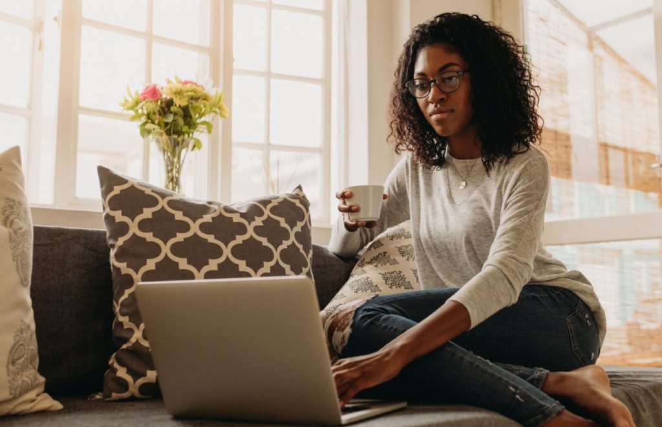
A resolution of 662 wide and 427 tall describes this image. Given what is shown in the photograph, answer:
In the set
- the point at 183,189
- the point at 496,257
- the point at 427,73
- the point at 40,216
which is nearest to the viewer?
the point at 496,257

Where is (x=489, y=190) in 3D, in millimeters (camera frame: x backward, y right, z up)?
(-1541, 377, 55)

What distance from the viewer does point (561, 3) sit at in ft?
9.86

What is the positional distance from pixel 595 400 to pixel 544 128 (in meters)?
1.99

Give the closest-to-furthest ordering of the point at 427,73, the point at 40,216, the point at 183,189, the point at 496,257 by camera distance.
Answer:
1. the point at 496,257
2. the point at 427,73
3. the point at 40,216
4. the point at 183,189

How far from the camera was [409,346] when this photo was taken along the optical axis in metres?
1.17

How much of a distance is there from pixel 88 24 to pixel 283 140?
965 millimetres

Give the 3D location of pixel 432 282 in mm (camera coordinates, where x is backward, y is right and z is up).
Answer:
(-1646, 258, -176)

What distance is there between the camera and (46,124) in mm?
2461

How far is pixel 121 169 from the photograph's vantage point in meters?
2.62

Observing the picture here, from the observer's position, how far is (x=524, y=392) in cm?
112

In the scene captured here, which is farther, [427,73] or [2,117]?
[2,117]

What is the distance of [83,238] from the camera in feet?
4.98

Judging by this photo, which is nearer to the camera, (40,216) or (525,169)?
(525,169)

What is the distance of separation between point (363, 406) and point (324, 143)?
210cm

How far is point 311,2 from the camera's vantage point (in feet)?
10.5

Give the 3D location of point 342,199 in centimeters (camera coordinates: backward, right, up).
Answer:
(-164, 3, 4)

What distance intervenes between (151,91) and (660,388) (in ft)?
5.94

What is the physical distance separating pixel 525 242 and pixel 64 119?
1.81m

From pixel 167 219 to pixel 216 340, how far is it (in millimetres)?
590

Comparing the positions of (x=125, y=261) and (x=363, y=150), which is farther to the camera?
(x=363, y=150)

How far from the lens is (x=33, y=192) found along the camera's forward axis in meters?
2.41

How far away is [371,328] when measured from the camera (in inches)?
51.4
